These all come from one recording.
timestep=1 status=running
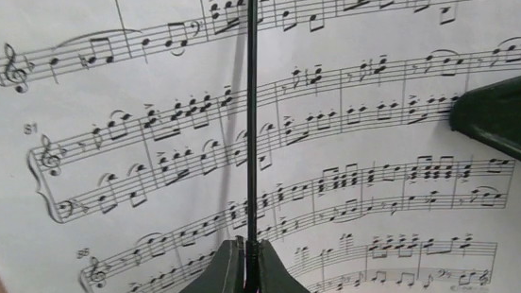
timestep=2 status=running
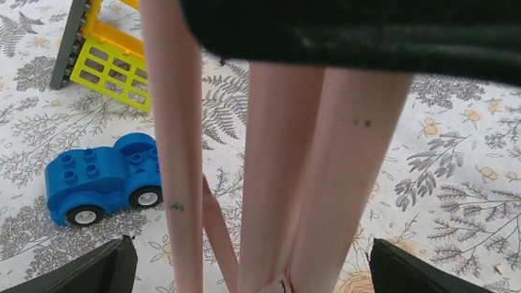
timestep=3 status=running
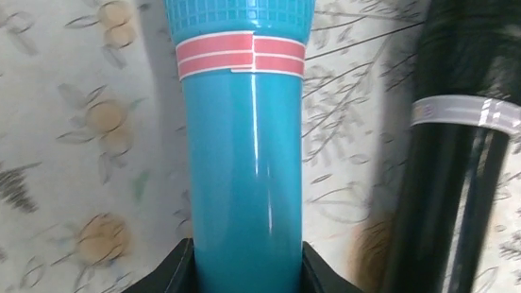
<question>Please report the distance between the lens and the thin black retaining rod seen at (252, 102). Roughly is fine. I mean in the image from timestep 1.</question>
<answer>Around 137 mm</answer>
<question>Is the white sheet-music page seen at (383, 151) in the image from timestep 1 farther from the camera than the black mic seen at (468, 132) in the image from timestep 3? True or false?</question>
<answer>True</answer>
